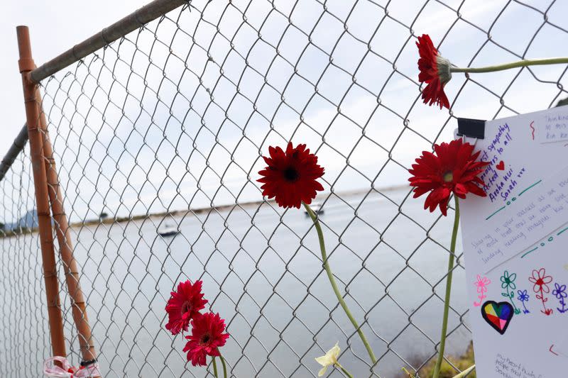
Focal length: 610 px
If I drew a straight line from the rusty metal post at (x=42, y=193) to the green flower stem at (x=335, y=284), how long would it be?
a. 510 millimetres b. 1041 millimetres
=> b
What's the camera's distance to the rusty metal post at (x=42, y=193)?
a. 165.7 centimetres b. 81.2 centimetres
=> a
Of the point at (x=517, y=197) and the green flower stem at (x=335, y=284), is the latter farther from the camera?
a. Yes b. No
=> a
